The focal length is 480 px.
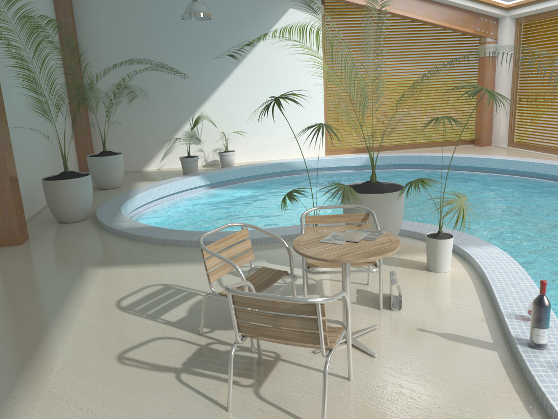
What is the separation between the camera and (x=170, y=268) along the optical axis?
4.90 m

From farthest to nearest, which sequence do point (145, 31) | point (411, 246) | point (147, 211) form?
1. point (145, 31)
2. point (147, 211)
3. point (411, 246)

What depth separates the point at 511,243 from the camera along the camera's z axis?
5885 millimetres

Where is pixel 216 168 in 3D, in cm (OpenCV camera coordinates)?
(-143, -94, 1107)

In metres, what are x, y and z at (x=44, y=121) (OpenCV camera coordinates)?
(-4.09, -1.54, 8.45)

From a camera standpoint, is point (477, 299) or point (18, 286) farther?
point (18, 286)

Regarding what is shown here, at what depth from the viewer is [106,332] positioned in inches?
144

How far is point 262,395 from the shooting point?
281 cm

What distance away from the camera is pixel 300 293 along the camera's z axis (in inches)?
163

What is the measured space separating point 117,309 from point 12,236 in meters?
2.75

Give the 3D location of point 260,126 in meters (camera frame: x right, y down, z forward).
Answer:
(-0.45, -1.96, 11.47)

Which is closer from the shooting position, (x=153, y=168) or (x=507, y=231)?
(x=507, y=231)

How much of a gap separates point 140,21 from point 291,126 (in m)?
4.07

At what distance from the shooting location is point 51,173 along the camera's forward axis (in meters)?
8.55

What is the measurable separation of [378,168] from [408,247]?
20.8ft

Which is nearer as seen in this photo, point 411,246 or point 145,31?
point 411,246

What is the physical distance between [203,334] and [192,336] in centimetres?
8

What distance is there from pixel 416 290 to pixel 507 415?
1.62 metres

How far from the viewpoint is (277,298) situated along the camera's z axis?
7.78 ft

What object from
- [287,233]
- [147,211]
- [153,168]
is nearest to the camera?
[287,233]

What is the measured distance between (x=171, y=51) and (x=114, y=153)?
293 centimetres

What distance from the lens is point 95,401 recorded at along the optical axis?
283 centimetres

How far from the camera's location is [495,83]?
39.3 ft
